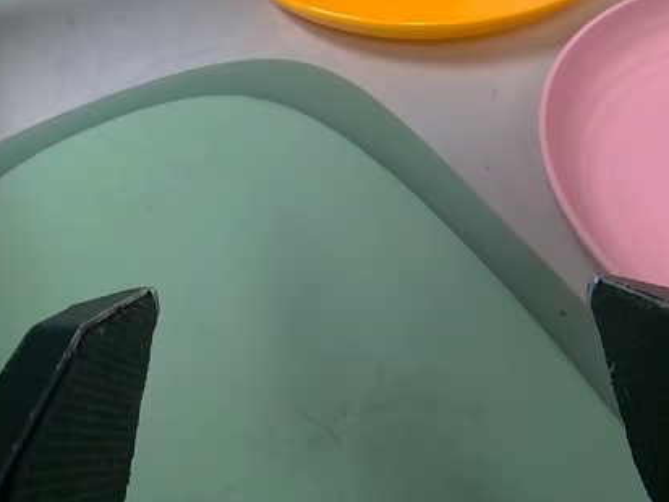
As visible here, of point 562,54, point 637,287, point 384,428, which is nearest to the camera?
point 637,287

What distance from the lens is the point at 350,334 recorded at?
7.39 inches

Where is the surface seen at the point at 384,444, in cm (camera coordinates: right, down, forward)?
(1.3, 5.1, 16.7)

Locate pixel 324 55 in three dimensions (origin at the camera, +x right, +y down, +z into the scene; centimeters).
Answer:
(-0.4, -8.3, 27.3)

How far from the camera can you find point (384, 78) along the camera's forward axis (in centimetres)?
26.0

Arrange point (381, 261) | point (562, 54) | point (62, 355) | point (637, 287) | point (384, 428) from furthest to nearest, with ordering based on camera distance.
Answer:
point (562, 54) → point (381, 261) → point (384, 428) → point (637, 287) → point (62, 355)

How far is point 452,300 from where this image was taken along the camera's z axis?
0.192 metres

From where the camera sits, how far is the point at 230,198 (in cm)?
22.3

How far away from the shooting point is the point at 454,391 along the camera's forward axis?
17.5cm

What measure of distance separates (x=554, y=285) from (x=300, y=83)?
0.130 metres

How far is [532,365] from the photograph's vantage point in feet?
0.581

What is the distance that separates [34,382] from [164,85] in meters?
0.223

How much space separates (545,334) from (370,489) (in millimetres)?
67

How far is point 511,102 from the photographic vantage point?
0.244 metres

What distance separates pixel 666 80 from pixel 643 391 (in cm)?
19.3

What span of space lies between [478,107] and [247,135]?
3.47 inches

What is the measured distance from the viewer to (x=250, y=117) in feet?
0.810

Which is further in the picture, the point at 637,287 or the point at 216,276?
the point at 216,276

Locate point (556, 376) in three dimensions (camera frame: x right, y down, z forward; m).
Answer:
(0.060, 0.034, 0.174)

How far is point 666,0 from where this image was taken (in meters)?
0.252

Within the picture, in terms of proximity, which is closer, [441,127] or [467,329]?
[467,329]

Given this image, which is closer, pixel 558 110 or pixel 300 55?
pixel 558 110

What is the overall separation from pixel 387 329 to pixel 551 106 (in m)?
0.104
